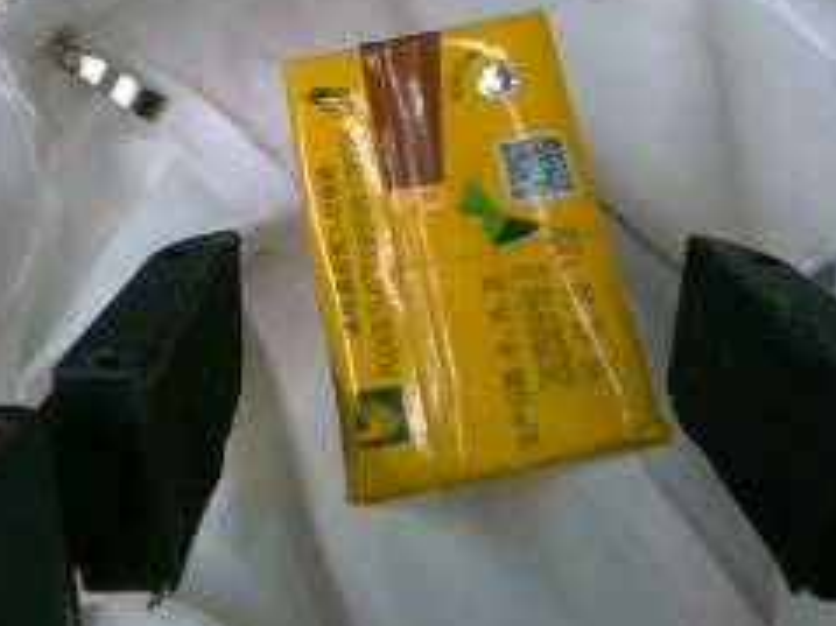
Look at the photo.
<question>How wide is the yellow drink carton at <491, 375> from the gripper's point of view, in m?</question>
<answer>0.041 m</answer>
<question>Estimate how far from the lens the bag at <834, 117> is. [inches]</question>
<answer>6.2 in</answer>
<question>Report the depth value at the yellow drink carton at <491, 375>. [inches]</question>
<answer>3.9 in</answer>
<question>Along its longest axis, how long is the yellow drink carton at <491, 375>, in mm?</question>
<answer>65 mm</answer>
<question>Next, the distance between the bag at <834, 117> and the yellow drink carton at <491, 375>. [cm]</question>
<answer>10.8 cm</answer>
